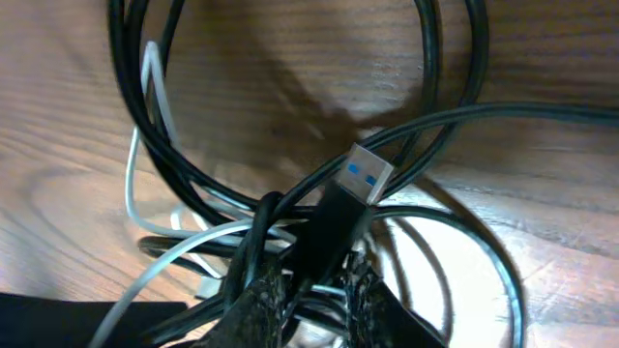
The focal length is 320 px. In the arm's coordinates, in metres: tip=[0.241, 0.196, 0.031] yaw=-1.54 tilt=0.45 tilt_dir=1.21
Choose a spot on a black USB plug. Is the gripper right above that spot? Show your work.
Black USB plug: at (340, 220)
Spot straight below the gripper: (319, 270)
Error right in the image ≈ 0.007 m
Error up in the image ≈ 0.018 m
Image right, in the arm's axes = (cos(yaw), sin(yaw)) = (cos(-1.54), sin(-1.54)) = (0.031, -1.000)
Image up, in the arm's axes = (-sin(yaw), cos(yaw)) = (1.000, 0.031)
Move = error right × image right + error up × image up = 0.007 × (0.031, -1.000) + 0.018 × (1.000, 0.031) = (0.018, -0.006) m
Target = tip + move = (0.241, 0.196) + (0.018, -0.006) = (0.259, 0.190) m
Length of the move = √(0.018² + (-0.006)²) = 0.019 m
Lined up (within 0.02 m)? 0.019 < 0.02, so yes
